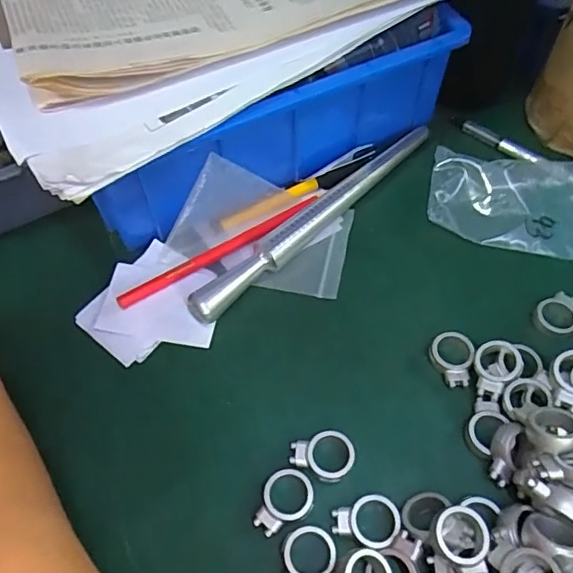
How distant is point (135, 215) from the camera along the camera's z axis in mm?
389

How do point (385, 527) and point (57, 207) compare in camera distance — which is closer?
point (385, 527)

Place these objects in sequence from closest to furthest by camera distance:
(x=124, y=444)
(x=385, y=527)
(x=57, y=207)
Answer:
(x=385, y=527) < (x=124, y=444) < (x=57, y=207)

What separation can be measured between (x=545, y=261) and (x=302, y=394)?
0.635 ft

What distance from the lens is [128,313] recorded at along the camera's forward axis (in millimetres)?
347

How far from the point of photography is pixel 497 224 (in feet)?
1.228

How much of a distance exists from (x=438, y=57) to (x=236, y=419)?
284 mm

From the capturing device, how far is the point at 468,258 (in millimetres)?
370

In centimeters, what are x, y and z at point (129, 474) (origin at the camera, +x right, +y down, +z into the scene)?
(-8.7, 10.4, 29.7)

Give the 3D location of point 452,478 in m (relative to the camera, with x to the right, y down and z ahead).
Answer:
(0.089, 0.103, 0.285)

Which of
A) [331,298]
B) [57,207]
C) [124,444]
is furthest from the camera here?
[57,207]

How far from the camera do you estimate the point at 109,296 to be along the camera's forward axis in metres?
0.352

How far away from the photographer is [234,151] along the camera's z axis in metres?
0.357

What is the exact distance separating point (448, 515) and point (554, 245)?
0.210 m

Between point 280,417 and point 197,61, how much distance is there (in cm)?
22.8

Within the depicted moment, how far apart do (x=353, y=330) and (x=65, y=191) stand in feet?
0.619

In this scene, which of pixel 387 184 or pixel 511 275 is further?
pixel 387 184

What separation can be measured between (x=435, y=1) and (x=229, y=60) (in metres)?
0.147

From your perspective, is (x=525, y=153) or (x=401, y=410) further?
(x=525, y=153)

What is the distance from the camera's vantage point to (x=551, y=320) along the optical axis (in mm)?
335

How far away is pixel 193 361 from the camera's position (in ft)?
1.101

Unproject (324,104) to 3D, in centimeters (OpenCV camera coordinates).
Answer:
(2.5, -12.1, 35.8)

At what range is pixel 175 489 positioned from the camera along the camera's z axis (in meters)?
0.290
